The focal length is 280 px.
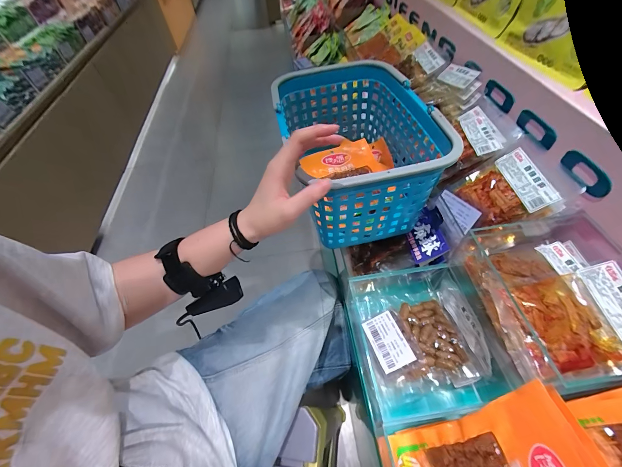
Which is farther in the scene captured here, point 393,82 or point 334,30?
point 334,30

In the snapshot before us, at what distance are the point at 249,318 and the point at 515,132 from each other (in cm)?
59.1

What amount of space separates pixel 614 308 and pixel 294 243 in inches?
41.48

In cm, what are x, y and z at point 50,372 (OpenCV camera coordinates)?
(-18.1, 9.7, 19.4)

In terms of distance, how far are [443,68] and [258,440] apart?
84.0 centimetres

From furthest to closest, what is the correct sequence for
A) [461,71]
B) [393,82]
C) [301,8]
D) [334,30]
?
[301,8] > [334,30] > [461,71] > [393,82]

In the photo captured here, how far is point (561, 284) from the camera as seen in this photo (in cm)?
37.7

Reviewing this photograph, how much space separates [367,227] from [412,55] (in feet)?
1.856

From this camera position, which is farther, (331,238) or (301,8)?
(301,8)

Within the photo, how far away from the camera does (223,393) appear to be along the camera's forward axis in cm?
41.0

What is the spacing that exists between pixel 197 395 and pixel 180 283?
0.584 feet

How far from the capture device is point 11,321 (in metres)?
0.182

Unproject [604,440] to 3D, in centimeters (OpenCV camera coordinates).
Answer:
(32.2, 22.7, 30.6)

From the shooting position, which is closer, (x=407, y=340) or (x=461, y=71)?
(x=407, y=340)

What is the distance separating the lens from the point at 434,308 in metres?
0.485

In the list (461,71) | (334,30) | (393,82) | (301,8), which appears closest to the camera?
(393,82)

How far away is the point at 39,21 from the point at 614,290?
2293 mm

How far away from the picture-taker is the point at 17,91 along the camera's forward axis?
1.033 metres

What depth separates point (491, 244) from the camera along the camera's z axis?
1.472 ft

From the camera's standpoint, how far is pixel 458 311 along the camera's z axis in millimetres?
457

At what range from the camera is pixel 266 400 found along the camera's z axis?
1.438 feet

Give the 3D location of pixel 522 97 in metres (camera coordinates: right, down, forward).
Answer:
(0.383, -0.246, 0.504)

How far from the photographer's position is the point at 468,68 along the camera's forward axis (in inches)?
23.87
